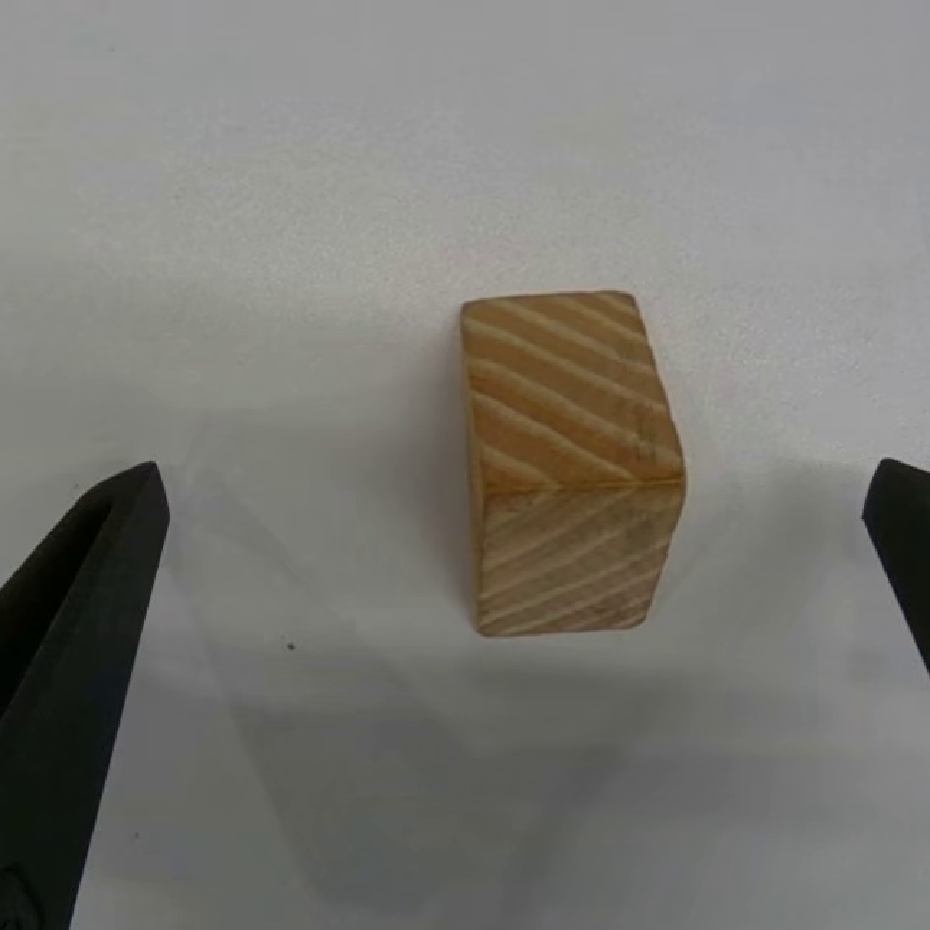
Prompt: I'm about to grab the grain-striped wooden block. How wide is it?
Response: 2.5 centimeters

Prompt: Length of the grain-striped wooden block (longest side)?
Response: 4.7 centimeters

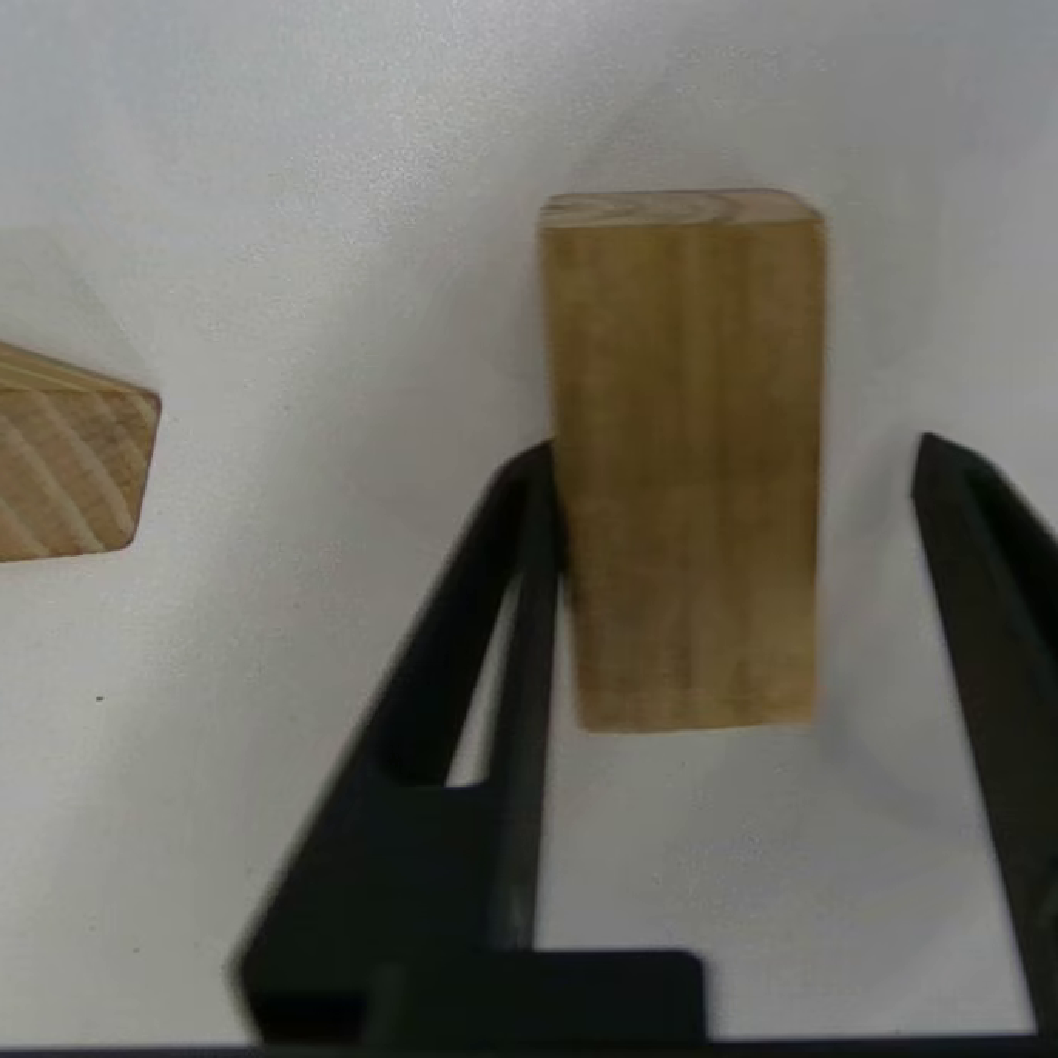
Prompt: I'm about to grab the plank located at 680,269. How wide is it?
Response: 3.2 centimeters

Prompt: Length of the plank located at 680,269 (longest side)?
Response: 6.8 centimeters

